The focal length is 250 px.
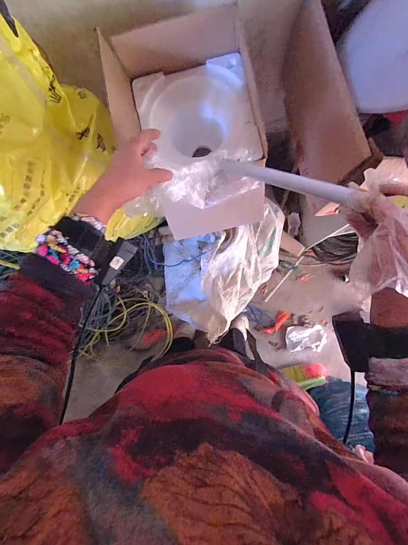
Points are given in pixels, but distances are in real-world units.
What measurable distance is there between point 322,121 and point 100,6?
463 mm

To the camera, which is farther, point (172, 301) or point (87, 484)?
point (172, 301)

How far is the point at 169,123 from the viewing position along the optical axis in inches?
21.75

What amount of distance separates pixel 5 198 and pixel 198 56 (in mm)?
440

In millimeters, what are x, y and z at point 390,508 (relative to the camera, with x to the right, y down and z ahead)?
(118, 149, 159)

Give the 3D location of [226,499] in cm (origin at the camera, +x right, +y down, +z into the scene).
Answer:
(1.3, 13.4, 14.9)

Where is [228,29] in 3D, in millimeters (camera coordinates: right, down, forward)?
(44, -442, 459)

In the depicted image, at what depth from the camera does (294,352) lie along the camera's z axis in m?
1.18

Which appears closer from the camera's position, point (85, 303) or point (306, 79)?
point (306, 79)

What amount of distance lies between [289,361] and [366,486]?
3.497 ft

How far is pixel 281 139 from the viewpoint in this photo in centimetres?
96.0

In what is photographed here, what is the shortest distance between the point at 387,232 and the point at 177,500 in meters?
0.30

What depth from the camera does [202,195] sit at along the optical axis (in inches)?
19.25

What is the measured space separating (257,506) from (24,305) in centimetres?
26.8

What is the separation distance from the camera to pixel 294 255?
119.2 cm

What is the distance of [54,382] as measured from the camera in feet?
0.81

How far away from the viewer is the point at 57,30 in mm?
471

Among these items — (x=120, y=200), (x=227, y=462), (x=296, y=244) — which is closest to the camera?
(x=227, y=462)

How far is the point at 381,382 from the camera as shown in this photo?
29.5 cm

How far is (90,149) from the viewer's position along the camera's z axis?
1.512ft

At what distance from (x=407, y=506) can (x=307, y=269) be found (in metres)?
1.12

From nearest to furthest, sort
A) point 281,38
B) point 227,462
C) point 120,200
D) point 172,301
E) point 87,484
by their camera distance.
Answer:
point 87,484, point 227,462, point 120,200, point 281,38, point 172,301

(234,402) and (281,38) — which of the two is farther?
(281,38)
